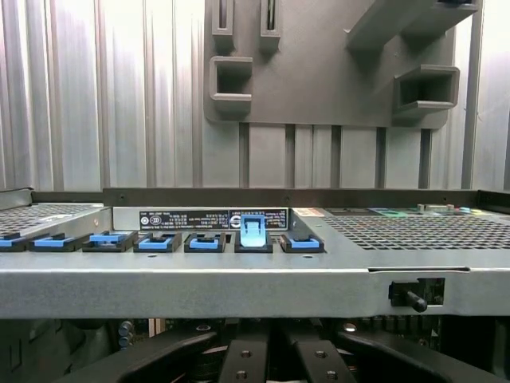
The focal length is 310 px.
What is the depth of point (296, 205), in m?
0.26
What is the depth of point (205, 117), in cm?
26.2
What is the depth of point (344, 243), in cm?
14.1
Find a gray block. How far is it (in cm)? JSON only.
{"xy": [427, 89], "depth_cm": 24.9}
